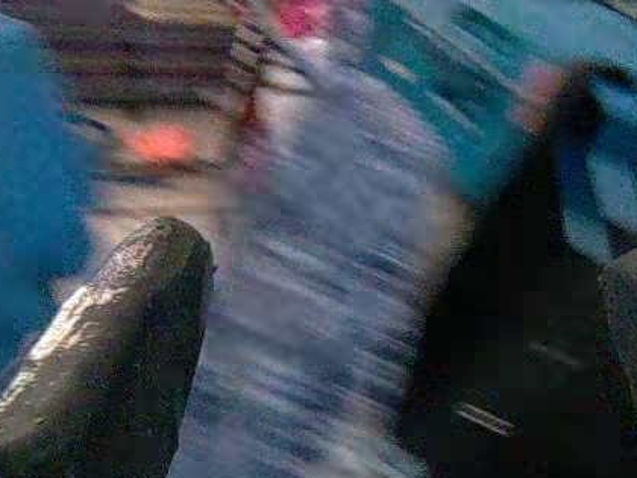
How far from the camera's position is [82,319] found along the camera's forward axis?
70mm

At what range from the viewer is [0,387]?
0.064 metres

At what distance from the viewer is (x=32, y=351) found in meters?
0.067

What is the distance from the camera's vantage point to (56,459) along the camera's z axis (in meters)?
0.058

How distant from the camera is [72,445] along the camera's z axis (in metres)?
0.059

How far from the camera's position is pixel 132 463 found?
7.2cm

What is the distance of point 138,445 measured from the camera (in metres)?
0.073

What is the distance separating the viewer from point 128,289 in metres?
0.075

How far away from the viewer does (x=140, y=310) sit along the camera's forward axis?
72mm
